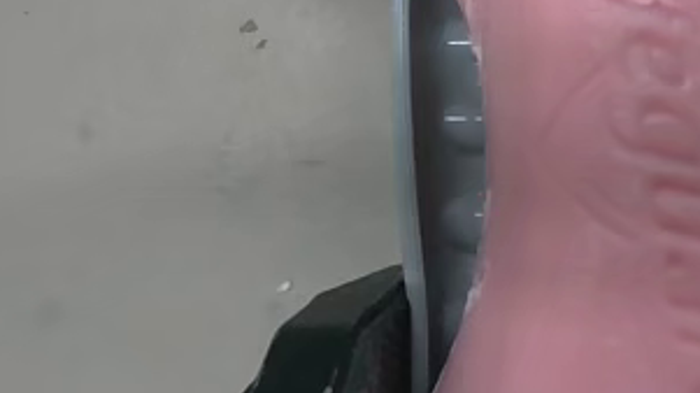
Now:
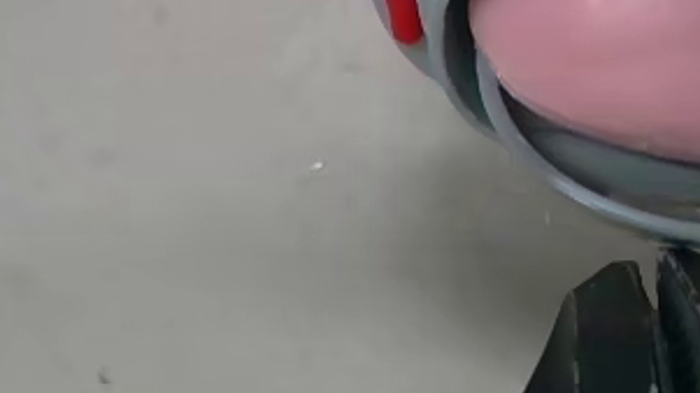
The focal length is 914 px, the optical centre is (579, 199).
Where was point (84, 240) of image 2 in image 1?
out of view
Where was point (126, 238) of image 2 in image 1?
out of view
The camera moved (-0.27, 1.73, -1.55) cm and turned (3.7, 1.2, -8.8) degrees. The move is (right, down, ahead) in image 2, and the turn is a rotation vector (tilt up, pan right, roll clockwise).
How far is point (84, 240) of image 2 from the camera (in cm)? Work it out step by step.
Same point in image 1: out of view, so can't triangulate
Depth ≈ 11.7 cm
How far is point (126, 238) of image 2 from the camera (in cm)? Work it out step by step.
Same point in image 1: out of view, so can't triangulate
Depth ≈ 11.7 cm
